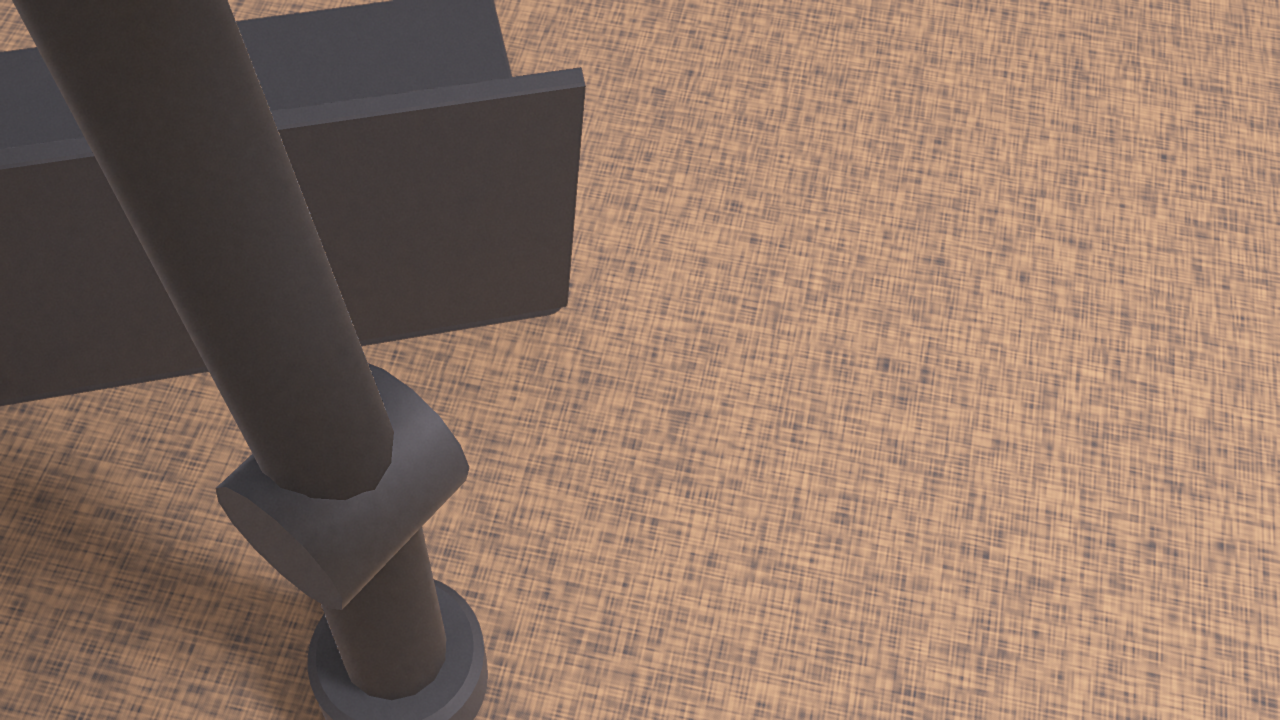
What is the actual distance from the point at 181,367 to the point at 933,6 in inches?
18.79

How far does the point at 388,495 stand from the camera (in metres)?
0.439

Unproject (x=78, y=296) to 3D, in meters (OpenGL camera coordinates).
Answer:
(-0.231, 0.026, -0.585)

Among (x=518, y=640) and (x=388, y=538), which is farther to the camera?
(x=518, y=640)

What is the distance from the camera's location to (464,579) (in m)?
0.634

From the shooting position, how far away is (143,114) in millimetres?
310

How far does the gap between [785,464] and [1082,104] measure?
0.976 feet

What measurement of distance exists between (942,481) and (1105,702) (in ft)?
0.398

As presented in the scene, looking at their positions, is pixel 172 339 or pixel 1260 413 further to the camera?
pixel 1260 413

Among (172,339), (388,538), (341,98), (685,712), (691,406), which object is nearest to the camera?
(388,538)

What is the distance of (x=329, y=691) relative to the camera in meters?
0.567

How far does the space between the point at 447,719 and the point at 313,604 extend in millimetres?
96

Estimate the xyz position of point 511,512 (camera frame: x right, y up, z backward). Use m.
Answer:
(-0.059, -0.070, -0.653)

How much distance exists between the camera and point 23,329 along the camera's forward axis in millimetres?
602

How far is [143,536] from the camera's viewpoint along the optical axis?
640 millimetres

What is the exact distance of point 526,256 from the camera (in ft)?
2.102

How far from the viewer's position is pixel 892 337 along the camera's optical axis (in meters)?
0.713
